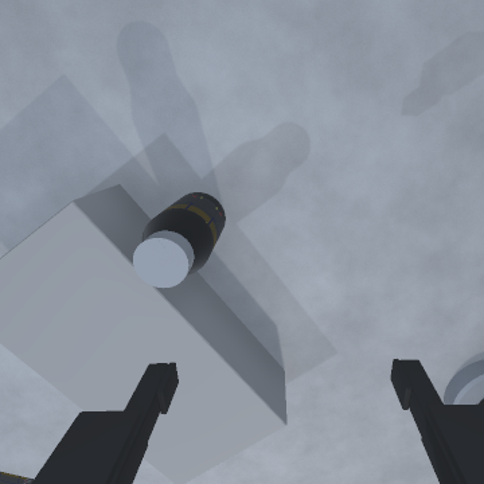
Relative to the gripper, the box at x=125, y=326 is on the left.
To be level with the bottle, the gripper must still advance 7.3 cm.
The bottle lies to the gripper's left.
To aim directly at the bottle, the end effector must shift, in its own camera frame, up.
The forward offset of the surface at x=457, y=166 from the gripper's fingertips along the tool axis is 17.3 cm.
